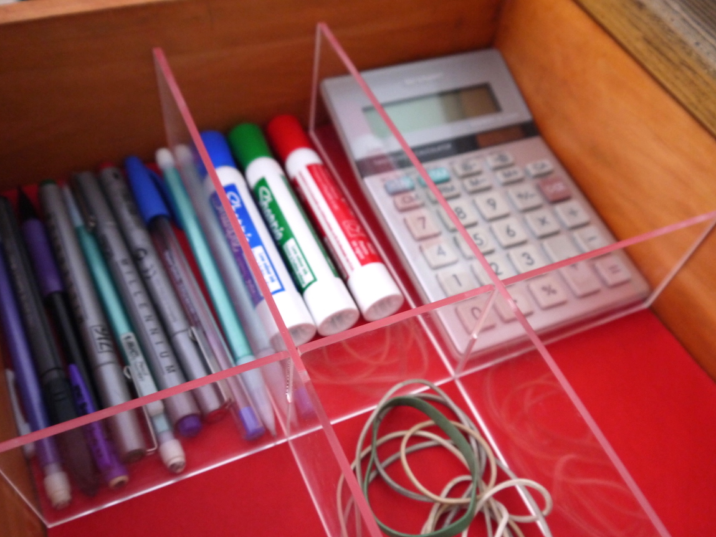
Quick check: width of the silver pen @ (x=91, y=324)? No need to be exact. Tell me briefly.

A grasp on the silver pen @ (x=91, y=324) requires a jaw opening of about 12 mm.

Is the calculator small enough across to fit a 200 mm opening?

Yep.

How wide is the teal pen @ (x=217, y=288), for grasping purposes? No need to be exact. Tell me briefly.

Side to side, the width of the teal pen @ (x=217, y=288) is about 7 mm.

